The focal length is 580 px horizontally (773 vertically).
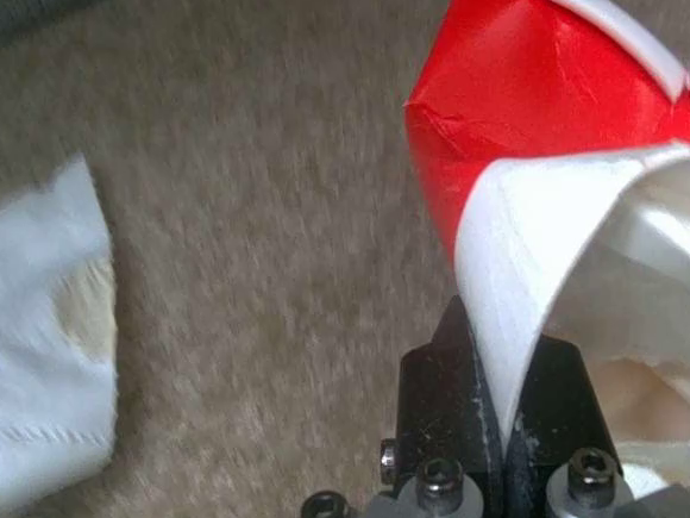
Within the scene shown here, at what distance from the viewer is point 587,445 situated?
9.2cm

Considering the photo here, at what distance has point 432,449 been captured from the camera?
0.318ft

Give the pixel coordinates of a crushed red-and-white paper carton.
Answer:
(572, 135)

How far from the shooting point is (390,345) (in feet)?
0.514

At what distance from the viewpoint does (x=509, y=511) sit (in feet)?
0.315

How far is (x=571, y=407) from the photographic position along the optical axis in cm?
10.0
